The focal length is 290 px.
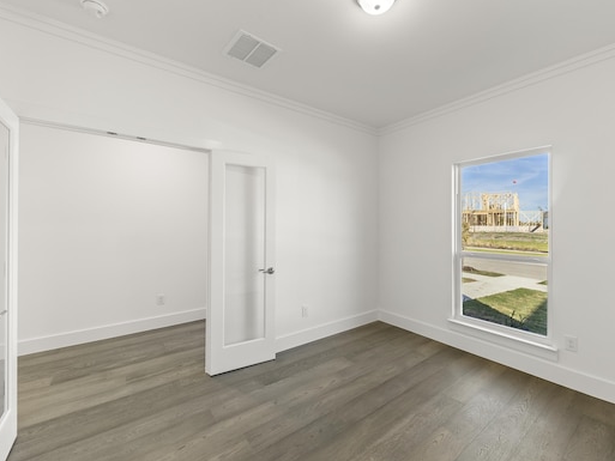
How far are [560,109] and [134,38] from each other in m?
3.70

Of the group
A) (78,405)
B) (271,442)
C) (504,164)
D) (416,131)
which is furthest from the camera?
(416,131)

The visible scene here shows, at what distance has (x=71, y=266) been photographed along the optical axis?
3.71m

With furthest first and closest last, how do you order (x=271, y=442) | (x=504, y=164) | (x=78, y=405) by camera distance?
(x=504, y=164)
(x=78, y=405)
(x=271, y=442)

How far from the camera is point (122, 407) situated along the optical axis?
2.38 m

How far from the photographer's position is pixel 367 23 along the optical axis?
2064mm

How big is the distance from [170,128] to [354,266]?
109 inches

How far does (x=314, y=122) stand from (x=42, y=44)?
8.17 ft

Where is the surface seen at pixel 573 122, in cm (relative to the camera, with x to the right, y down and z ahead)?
(236, -95, 239)

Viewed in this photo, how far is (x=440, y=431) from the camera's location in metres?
1.98

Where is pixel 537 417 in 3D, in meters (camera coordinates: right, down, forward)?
(1.74, 1.41, 2.06)

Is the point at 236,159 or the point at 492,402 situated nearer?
the point at 492,402

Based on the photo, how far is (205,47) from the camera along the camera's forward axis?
248cm

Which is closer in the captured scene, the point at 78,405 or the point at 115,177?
the point at 78,405

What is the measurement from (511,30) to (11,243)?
146 inches

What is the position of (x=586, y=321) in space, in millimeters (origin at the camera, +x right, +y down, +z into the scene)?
(2423, 788, 2335)

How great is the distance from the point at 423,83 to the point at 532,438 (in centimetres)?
312

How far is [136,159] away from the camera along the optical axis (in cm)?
413

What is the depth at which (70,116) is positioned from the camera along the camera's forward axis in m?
2.31

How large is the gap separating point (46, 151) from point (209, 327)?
9.28 ft

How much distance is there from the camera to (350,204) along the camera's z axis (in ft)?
13.4

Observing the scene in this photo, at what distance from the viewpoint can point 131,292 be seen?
4.05 metres

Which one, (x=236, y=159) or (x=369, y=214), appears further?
(x=369, y=214)
